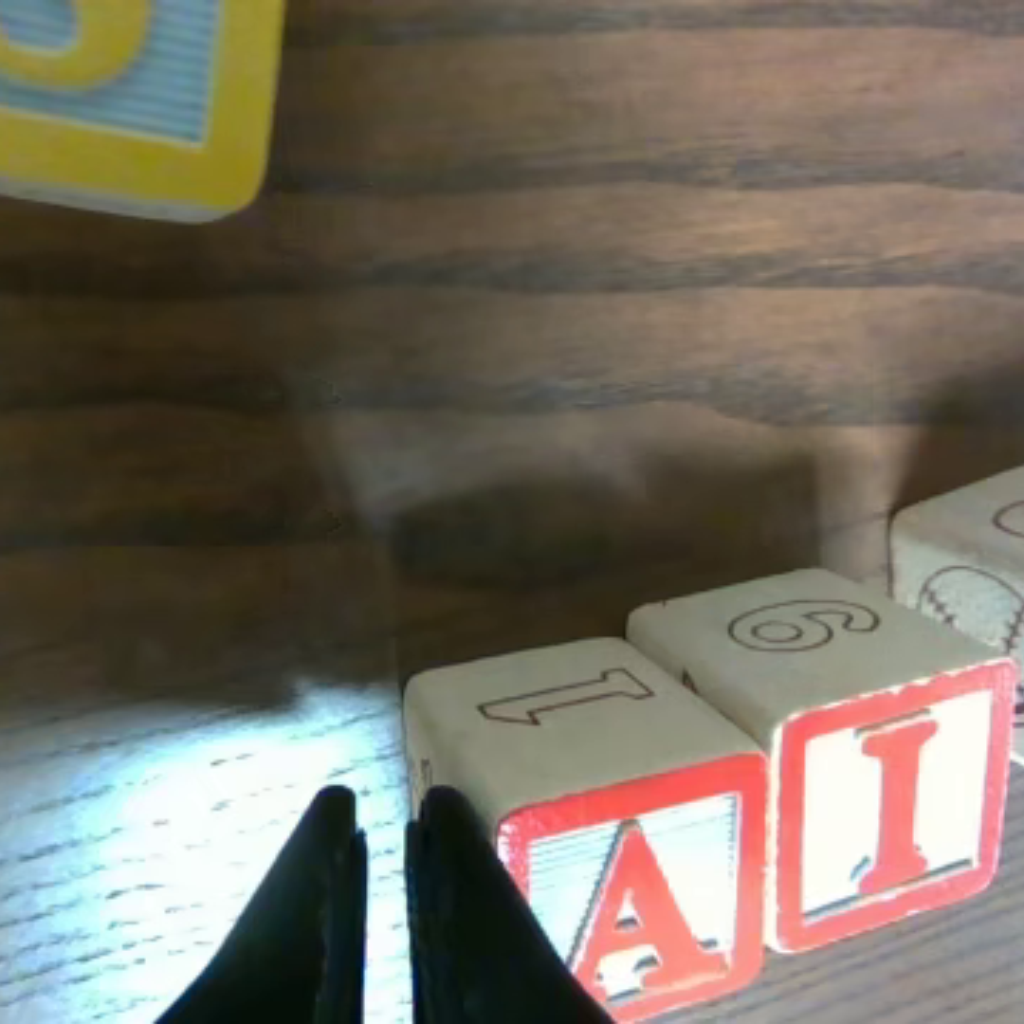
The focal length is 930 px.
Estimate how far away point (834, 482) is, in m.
0.121
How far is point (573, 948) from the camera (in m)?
0.088
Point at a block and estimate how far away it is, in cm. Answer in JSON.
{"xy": [863, 692], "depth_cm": 9.2}
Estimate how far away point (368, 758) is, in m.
0.113
